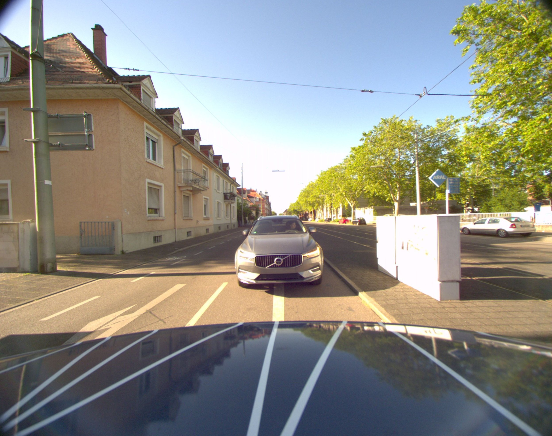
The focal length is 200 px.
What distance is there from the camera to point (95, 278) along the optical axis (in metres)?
6.17

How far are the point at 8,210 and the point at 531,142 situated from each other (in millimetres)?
27530

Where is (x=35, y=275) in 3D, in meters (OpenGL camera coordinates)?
(-7.12, -1.71, -5.97)

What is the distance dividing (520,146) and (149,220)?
25.3 metres

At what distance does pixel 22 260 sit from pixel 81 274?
1.39 meters

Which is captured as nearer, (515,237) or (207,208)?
(515,237)

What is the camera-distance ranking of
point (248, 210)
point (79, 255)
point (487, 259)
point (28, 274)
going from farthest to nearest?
point (248, 210) > point (79, 255) > point (487, 259) > point (28, 274)

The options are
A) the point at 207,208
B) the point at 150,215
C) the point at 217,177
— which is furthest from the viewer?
the point at 217,177

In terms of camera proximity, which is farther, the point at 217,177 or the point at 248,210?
the point at 248,210

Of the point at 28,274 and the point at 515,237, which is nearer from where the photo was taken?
the point at 28,274

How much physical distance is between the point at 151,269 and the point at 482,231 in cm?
2146

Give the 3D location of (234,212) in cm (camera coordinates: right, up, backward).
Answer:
(-694, 89, -3312)

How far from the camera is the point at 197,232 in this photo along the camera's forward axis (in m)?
17.7

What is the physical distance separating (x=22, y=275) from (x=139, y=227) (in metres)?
4.87

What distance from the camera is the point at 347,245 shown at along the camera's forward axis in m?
10.7

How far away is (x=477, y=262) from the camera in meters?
6.24

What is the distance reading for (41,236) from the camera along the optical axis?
19.1 feet

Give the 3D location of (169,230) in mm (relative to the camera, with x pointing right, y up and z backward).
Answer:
(-7071, -841, -13315)

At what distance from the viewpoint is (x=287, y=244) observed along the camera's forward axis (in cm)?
455

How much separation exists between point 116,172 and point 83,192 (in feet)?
5.84

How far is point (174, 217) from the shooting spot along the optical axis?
1396cm

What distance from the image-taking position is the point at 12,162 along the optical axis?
929 centimetres

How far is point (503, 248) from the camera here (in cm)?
898
